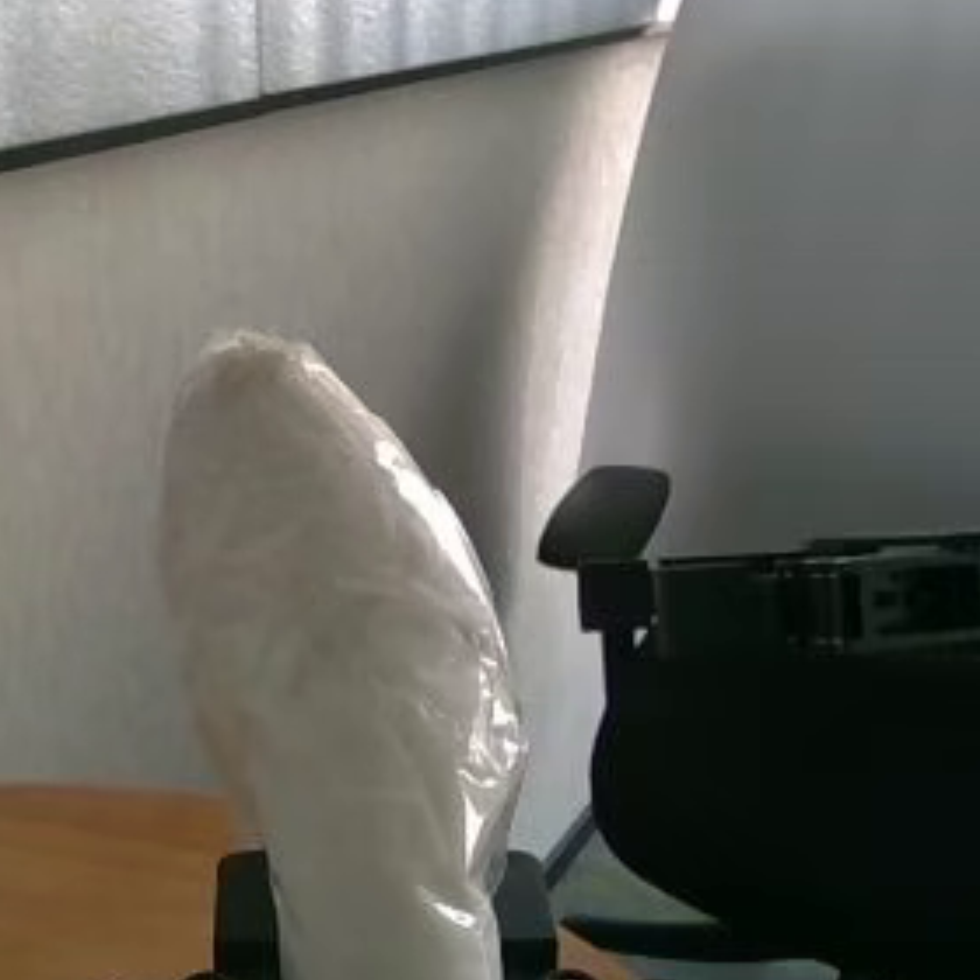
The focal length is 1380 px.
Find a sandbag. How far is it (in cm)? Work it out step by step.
Pixel: (344, 708)
Endpoints: (214, 766), (516, 704)
Apparent size = √((516 − 214)² + (766 − 704)²) = 308 px
Physical size ≈ 3.8 cm
Distance = focal length × physical size ÷ apparent size = 1380 × 3.8 ÷ 308 = 17.0 cm
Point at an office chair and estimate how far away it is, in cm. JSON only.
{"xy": [946, 831], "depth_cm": 102.2}
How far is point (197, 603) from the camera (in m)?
0.176
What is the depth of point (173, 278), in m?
0.851
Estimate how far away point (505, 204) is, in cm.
123.3
